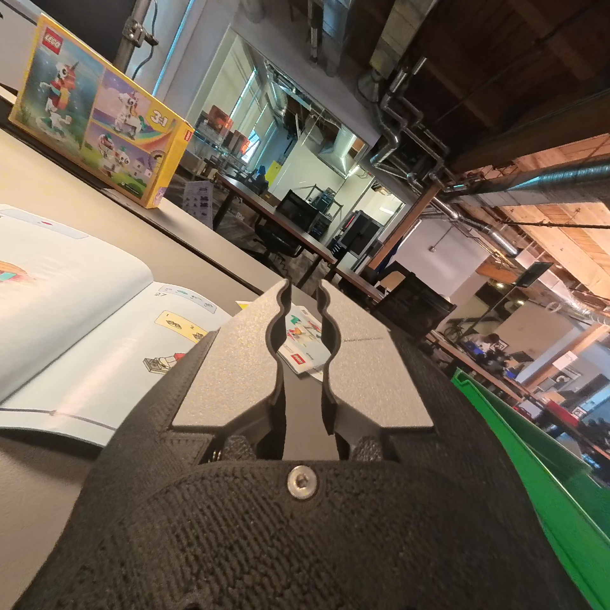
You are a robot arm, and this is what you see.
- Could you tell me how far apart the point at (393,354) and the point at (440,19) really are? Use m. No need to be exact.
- 4.56 metres.
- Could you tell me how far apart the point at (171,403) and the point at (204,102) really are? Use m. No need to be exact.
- 5.99 metres.
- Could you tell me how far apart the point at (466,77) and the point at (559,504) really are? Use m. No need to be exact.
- 4.55 metres.
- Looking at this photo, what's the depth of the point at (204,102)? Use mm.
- 4524 millimetres.
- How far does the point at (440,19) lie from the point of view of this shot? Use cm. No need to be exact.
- 290 centimetres.
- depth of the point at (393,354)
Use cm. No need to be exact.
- 9 centimetres.
